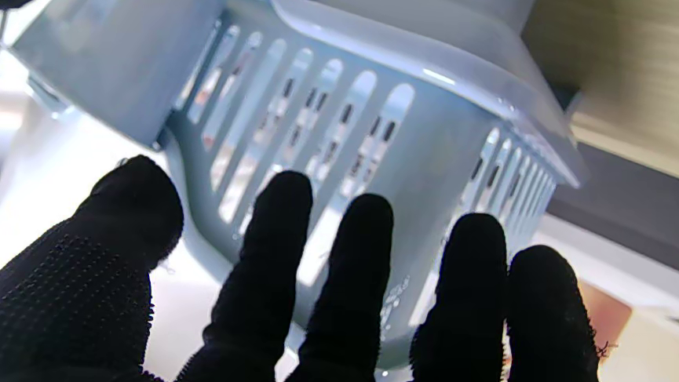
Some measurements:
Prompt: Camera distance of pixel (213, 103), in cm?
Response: 24.9 centimeters

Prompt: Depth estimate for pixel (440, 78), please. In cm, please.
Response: 17.3 centimeters

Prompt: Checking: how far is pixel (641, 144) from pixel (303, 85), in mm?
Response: 342 millimeters

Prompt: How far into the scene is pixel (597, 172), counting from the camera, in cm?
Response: 52.7 centimeters

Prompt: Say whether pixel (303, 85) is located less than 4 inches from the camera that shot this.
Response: no

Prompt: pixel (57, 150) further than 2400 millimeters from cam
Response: no

